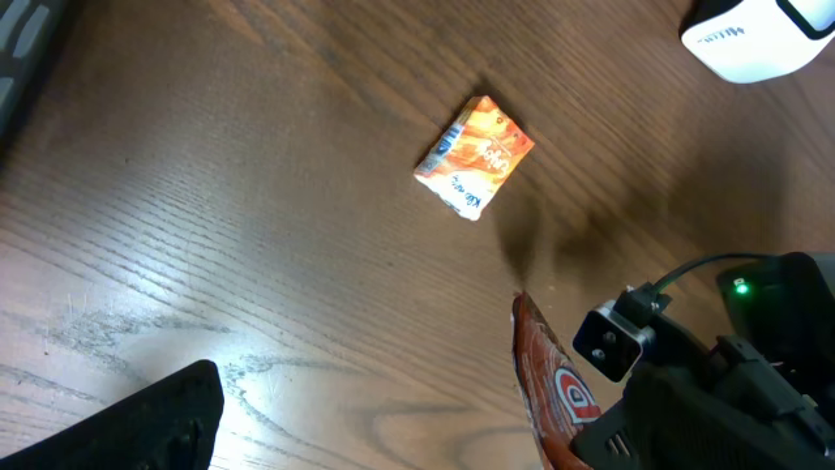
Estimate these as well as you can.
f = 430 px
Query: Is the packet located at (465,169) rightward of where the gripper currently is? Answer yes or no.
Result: Yes.
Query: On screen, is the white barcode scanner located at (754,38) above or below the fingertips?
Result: Above.
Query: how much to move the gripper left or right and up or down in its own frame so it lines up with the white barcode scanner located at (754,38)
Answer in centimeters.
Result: Right by 25.5 centimeters, up by 6.7 centimeters.
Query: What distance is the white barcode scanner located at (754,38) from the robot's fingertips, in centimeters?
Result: 38.7 centimeters.
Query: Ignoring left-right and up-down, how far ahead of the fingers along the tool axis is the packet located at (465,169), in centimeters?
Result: 21.3 centimeters.
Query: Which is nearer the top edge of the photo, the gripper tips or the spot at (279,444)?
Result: The gripper tips.
